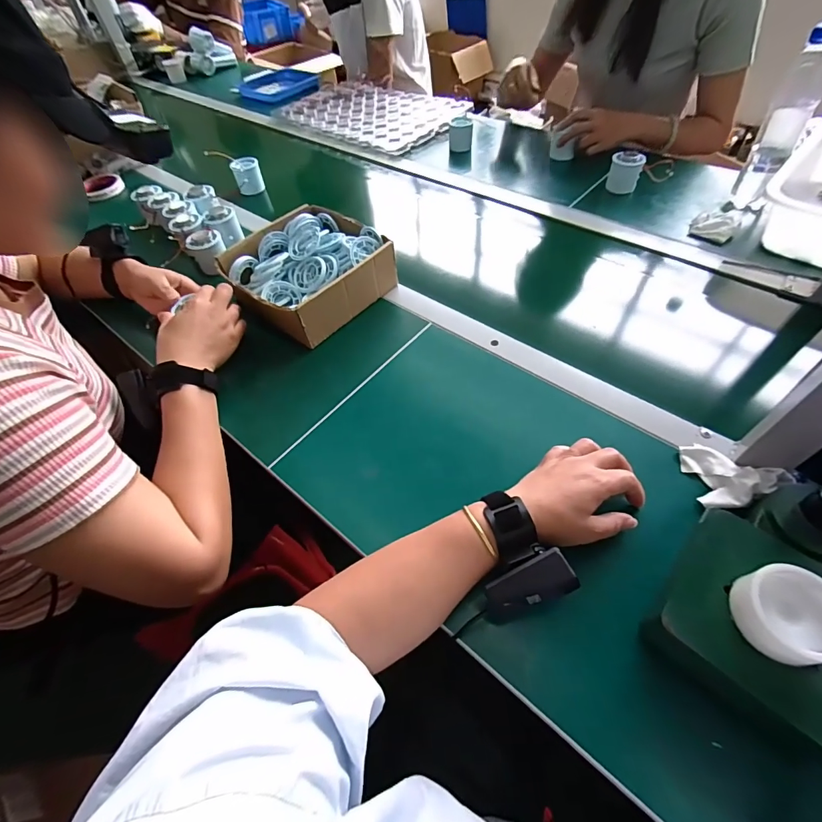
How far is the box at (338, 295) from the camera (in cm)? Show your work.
Opposite edges: (245, 308), (360, 222)
Physical span: about 21.8 cm
Apparent span = sqrt((360 - 245)^2 + (308 - 222)^2) = 144 px
Focal length: about 410 px
Distance from the camera = focal length * physical span / apparent span = 410 * 21.8 / 144 = 62.1 cm
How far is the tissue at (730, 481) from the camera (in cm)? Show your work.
Opposite edges: (678, 447), (794, 482)
Physical span: about 11.8 cm
Apparent span = sqrt((794 - 678)^2 + (482 - 447)^2) = 121 px
Distance from the camera = focal length * physical span / apparent span = 410 * 11.8 / 121 = 40.0 cm
